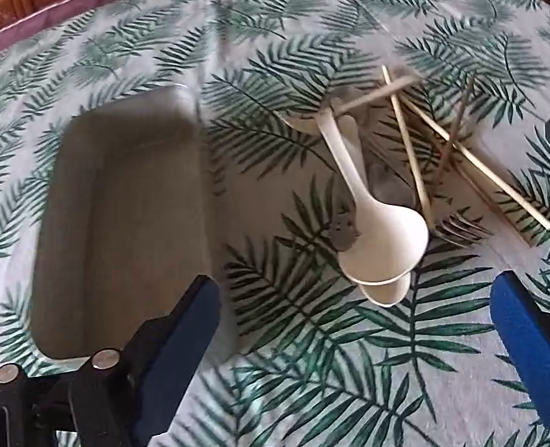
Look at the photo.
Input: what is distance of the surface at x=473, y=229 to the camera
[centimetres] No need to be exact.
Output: 24 centimetres
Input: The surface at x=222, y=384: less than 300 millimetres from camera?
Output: yes
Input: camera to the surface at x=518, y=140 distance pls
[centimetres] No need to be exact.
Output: 28 centimetres
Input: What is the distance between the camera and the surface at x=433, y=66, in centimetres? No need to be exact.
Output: 35 centimetres
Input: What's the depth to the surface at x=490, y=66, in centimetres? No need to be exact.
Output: 34 centimetres
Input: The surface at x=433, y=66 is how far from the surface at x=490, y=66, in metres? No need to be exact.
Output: 0.07 metres
